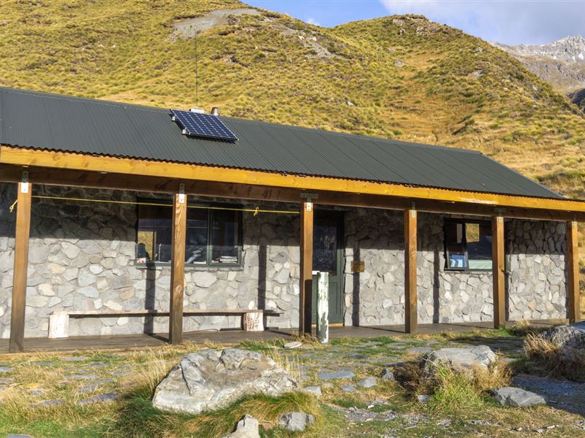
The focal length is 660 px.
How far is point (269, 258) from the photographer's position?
11416 millimetres

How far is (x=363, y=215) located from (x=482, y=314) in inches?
132

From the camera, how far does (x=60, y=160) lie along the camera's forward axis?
815 cm

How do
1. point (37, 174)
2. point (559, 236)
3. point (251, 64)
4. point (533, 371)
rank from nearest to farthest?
point (533, 371) < point (37, 174) < point (559, 236) < point (251, 64)

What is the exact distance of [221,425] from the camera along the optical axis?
188 inches

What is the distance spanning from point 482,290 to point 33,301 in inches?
331

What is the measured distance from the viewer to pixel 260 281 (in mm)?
11314

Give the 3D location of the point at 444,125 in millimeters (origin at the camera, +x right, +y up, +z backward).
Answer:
(9561, 5897, -40930)

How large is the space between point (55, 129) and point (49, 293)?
2396 mm

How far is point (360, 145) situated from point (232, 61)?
3221 centimetres

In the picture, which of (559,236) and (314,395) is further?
(559,236)

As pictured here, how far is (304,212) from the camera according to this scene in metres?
10.0

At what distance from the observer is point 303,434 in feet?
15.9

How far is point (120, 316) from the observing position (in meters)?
10.3

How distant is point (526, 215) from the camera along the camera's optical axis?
12.3m

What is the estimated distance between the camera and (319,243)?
12.1m

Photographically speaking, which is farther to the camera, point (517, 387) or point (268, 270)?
point (268, 270)

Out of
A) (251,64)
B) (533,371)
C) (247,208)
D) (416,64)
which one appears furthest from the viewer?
(416,64)

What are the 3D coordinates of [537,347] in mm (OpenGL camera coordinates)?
(2822, -1486, -7450)

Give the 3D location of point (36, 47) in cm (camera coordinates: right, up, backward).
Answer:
(-1707, 1152, -4520)

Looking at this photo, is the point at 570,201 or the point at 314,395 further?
the point at 570,201

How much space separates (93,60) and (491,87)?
27005 millimetres

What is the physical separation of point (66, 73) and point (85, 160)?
3605 centimetres
